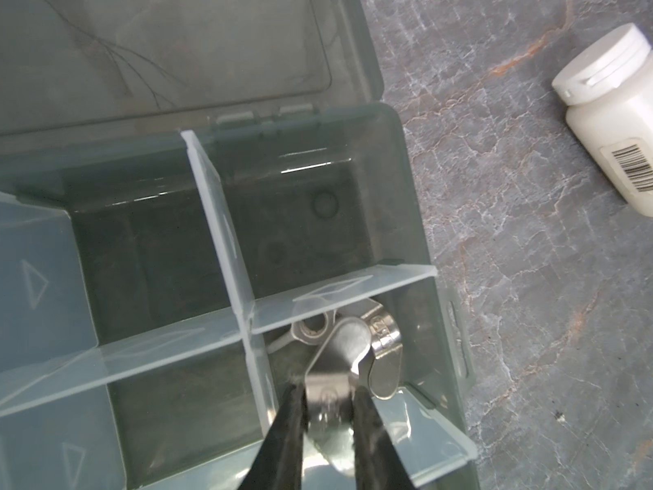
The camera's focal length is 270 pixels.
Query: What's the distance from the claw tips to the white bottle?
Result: 217 mm
